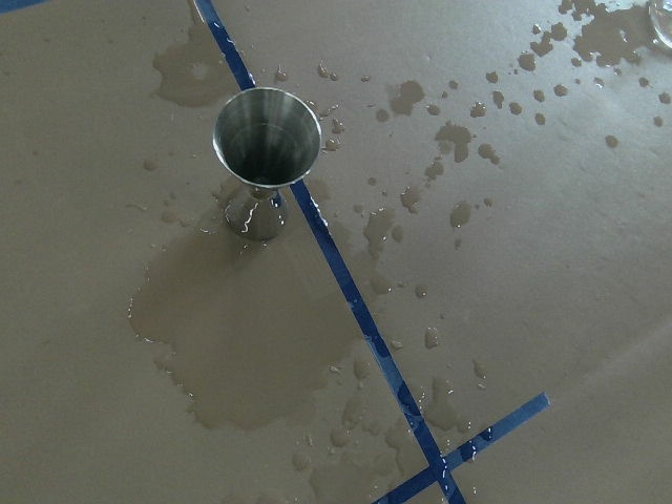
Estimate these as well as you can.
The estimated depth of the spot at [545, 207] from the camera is 0.37 m.
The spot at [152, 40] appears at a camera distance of 0.33 m.
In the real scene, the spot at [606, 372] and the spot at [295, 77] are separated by 0.31 m, point to point.
